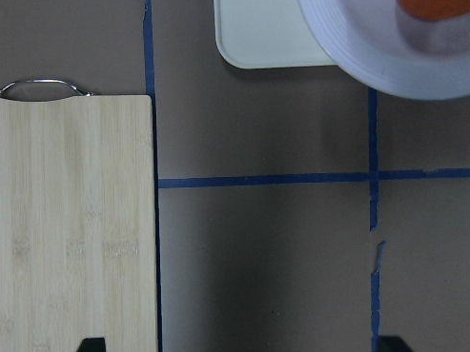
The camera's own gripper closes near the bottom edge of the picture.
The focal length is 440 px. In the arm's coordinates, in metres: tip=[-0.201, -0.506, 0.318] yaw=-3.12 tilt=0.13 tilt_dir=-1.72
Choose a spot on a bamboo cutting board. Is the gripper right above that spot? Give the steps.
Bamboo cutting board: at (39, 246)
Spot straight below the gripper: (211, 245)
Offset right in the image: about -0.184 m
Offset up in the image: about 0.004 m
Image right, in the arm's axes = (cos(yaw), sin(yaw)) = (cos(-3.12), sin(-3.12)) = (-1.000, -0.022)
Image up, in the arm's axes = (-sin(yaw), cos(yaw)) = (0.022, -1.000)
Move = offset right * image right + offset up * image up = -0.184 * (-1.000, -0.022) + 0.004 * (0.022, -1.000) = (0.184, 0.000) m
Target = tip + move = (-0.201, -0.506) + (0.184, 0.000) = (-0.017, -0.506) m
Distance to move = sqrt(0.184^2 + 0.000^2) = 0.184 m
Lined up (within 0.02 m)? 0.184 >= 0.02, so no
